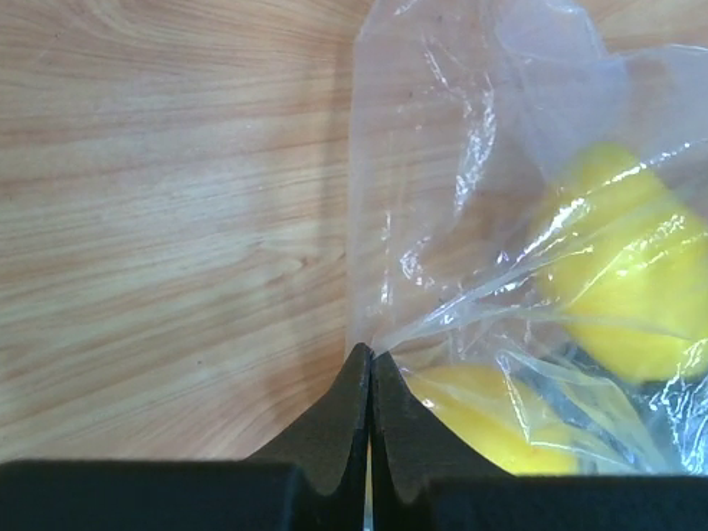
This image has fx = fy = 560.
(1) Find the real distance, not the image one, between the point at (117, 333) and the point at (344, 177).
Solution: 8.4 cm
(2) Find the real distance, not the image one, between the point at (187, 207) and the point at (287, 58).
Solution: 5.3 cm
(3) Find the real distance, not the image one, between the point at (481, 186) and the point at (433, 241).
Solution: 3.0 cm
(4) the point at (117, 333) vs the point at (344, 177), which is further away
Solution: The point at (344, 177)
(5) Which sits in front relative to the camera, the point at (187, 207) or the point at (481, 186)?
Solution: The point at (187, 207)
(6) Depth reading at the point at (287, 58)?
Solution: 16.8 cm
